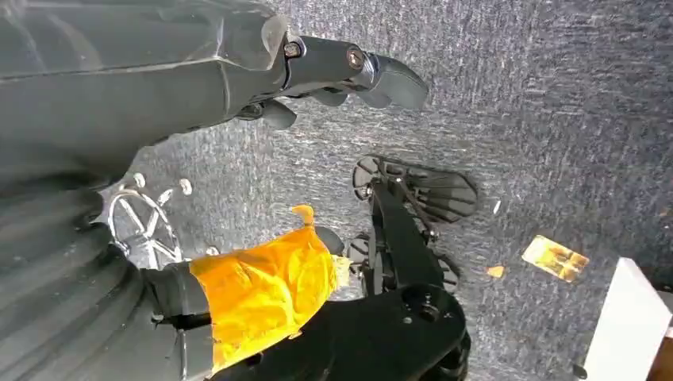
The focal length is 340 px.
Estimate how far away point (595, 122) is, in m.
0.501
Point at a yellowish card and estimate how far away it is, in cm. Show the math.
Position in the image: (555, 257)
Edge pixels: (548, 272), (562, 245)
Apparent size = sqrt((562 - 548)^2 + (272 - 245)^2) = 30 px
Actual size: about 5.4 cm
Distance = focal length * actual size / apparent size = 340 * 5.4 / 30 = 61.2 cm
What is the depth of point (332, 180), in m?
0.735
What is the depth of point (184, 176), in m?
0.942
